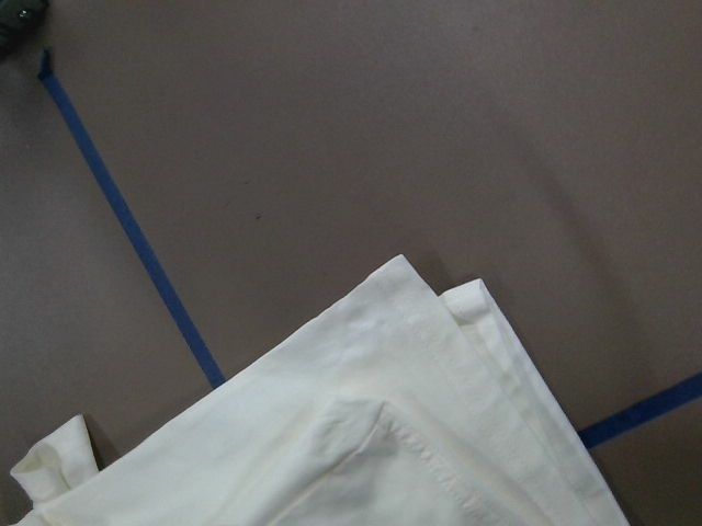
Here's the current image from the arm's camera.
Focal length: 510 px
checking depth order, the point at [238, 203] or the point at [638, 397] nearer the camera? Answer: point at [638, 397]
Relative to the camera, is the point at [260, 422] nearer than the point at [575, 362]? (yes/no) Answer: no
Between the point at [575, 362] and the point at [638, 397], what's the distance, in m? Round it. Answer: 0.03
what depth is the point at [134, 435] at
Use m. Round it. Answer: 0.31
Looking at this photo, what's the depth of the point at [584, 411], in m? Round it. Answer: 0.25
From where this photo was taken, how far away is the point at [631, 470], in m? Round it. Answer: 0.24
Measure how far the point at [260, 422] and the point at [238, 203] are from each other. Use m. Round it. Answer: 0.13
